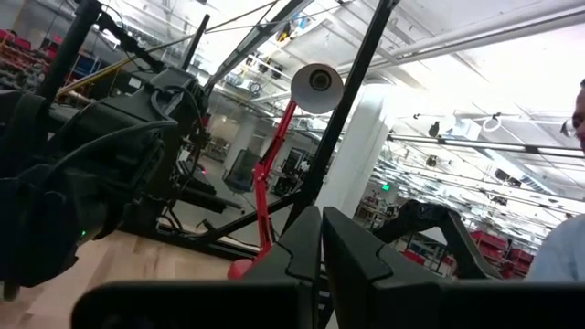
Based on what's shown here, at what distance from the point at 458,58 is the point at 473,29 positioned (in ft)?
2.03

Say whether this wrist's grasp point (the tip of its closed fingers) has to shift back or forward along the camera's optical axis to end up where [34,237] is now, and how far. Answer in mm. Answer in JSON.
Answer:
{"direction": "forward", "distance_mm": 82}

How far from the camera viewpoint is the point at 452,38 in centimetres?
306.7

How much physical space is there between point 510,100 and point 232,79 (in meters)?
4.32

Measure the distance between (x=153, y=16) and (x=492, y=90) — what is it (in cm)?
506.9

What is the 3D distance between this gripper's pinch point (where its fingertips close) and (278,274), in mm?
52

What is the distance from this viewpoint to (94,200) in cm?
20.3

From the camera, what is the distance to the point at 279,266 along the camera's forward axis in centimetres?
6.3

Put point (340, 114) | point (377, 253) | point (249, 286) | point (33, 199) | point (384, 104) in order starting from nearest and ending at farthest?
point (249, 286), point (377, 253), point (33, 199), point (340, 114), point (384, 104)

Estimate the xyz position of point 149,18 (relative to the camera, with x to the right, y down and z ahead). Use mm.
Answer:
(-2342, -2396, 4714)

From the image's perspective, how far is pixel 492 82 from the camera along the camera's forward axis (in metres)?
3.57

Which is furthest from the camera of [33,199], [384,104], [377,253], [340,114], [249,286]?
[384,104]

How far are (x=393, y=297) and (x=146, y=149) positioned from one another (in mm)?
241

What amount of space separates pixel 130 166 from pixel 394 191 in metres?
5.86

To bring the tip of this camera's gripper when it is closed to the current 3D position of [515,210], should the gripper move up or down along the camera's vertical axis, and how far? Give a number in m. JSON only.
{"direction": "down", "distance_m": 0.730}

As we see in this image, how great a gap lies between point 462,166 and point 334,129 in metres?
5.41

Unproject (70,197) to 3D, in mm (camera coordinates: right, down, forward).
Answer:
(-142, 19, 185)

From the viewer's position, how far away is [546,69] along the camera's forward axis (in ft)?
9.64

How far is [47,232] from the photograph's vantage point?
0.621 ft

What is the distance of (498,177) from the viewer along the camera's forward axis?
519.0cm

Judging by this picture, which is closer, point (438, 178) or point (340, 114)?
point (340, 114)

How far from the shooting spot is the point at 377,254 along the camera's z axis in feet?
0.23

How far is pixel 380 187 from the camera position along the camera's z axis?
572.9 centimetres

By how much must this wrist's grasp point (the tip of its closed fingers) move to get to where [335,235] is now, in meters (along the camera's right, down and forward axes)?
(0.001, 0.000, -0.026)

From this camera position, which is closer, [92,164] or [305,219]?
[305,219]

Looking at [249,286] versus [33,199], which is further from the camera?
[33,199]

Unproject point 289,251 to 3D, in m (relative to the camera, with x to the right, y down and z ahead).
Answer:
(-0.001, 0.020, 0.070)
